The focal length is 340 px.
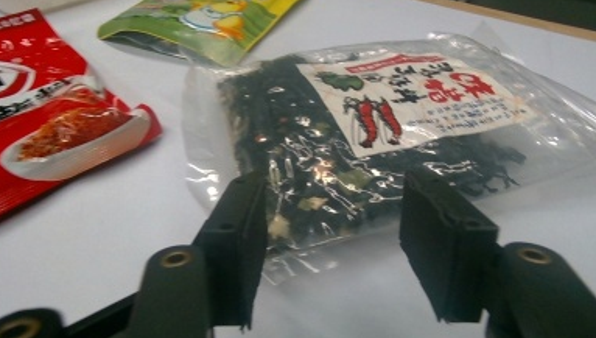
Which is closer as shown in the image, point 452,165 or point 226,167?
point 452,165

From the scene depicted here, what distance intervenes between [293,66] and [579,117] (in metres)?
0.18

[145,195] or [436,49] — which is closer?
[145,195]

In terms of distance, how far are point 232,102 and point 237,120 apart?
0.063ft

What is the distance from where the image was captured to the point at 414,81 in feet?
0.70

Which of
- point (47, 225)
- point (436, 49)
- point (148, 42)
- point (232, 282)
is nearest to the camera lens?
point (232, 282)

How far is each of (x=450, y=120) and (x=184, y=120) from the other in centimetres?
17.0

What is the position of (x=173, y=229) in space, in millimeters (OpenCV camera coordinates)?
(-64, 31, 174)

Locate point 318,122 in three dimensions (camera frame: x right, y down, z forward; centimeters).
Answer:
(1.1, -2.5, 18.5)

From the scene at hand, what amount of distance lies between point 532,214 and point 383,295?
0.10 metres

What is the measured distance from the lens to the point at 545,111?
0.20 metres

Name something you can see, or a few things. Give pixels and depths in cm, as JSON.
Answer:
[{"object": "red-and-white label", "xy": [382, 133], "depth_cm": 17.8}]

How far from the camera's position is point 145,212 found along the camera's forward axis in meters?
0.18

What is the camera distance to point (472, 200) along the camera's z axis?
0.549 ft

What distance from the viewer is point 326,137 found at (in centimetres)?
17.7

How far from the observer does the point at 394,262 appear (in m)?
0.16

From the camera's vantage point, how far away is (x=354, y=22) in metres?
0.35

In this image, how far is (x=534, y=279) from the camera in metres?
0.06
